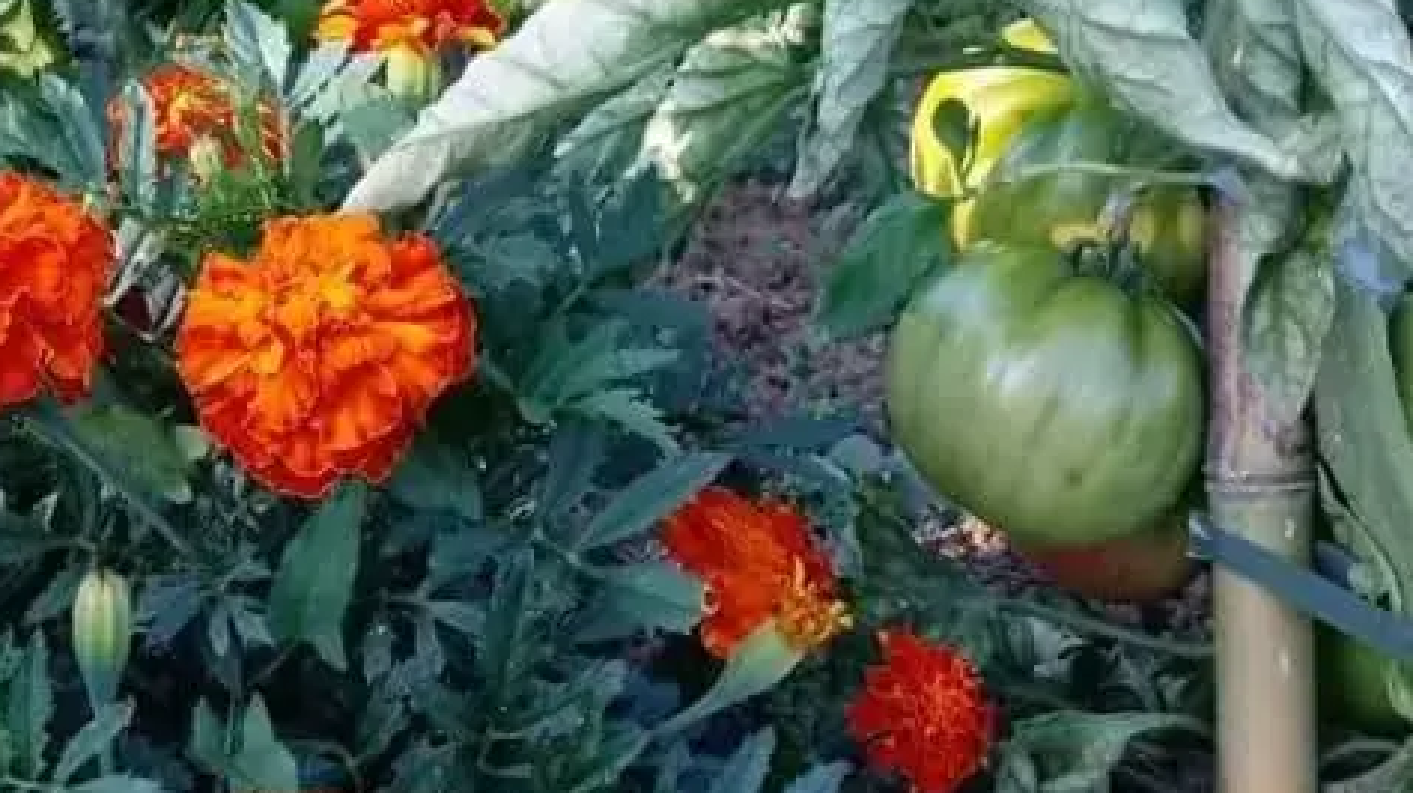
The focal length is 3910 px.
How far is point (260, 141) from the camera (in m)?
0.923
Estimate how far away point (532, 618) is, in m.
0.895
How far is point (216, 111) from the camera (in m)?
0.931
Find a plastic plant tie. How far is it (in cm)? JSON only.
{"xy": [1354, 609], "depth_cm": 85.0}
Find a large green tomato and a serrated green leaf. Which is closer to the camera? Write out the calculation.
Large green tomato: pixel (1047, 397), depth ≈ 89.2 cm
Serrated green leaf: pixel (1339, 7), depth ≈ 73.6 cm
Depths: 73.6 < 89.2
Closer to the camera: serrated green leaf
